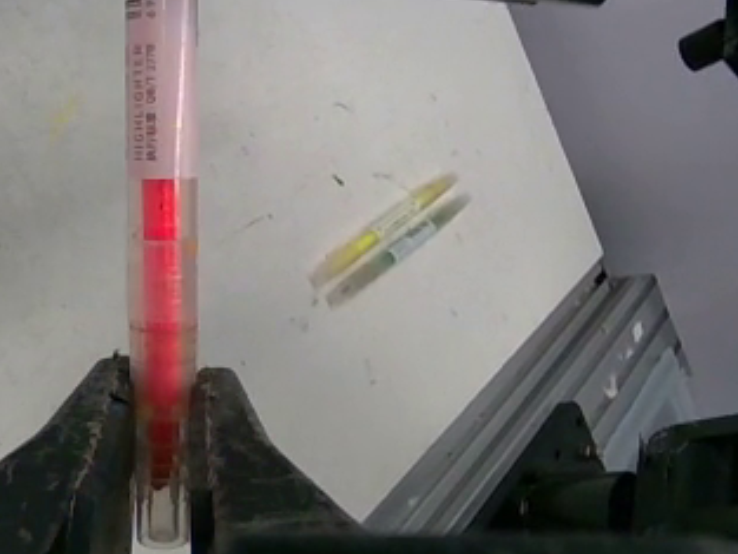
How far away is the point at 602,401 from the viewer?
69.4 cm

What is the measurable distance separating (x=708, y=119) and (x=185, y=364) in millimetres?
656

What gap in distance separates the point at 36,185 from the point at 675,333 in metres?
0.602

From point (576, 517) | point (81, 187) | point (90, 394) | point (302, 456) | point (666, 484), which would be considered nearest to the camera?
point (90, 394)

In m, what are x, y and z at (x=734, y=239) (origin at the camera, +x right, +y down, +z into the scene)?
(0.269, -0.028, 0.748)

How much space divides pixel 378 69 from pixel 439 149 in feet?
0.221

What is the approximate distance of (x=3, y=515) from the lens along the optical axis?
8.1 centimetres

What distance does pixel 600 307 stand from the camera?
73.8cm

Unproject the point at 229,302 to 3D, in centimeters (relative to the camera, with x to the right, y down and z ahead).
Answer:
(-6.3, 1.2, 41.8)

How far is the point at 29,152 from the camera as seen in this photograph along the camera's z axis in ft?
1.135

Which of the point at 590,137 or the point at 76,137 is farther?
the point at 590,137

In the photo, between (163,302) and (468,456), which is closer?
(163,302)

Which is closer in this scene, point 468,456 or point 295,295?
point 295,295

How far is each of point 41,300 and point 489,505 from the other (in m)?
0.306

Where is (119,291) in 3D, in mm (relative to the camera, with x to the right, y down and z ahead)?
(-102, 6, 368)

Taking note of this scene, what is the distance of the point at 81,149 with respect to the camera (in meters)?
0.366

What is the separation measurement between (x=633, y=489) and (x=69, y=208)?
0.343 metres

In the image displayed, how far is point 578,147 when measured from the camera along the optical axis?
2.523 feet

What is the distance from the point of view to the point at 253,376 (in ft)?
1.381

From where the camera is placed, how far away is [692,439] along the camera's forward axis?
19.87 inches

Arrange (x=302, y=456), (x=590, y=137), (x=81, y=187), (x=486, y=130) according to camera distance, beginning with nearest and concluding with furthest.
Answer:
1. (x=81, y=187)
2. (x=302, y=456)
3. (x=486, y=130)
4. (x=590, y=137)

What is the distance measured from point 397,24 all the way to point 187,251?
478 millimetres

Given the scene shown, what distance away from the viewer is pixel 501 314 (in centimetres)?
60.7
